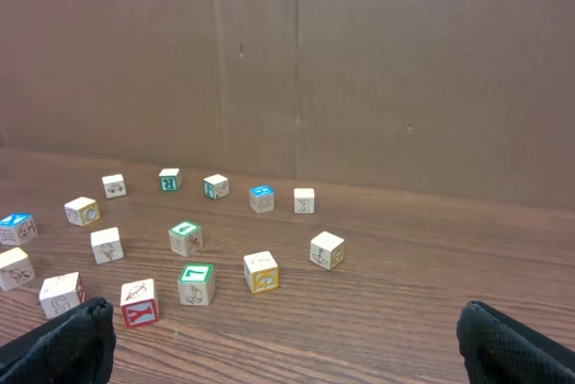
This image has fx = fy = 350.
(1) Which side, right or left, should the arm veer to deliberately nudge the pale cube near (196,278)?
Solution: Left
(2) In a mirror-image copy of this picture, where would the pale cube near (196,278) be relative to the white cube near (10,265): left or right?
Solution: Left
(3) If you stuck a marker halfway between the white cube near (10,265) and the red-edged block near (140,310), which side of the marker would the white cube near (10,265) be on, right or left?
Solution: Left
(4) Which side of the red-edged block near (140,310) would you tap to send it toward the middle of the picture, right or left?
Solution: Left
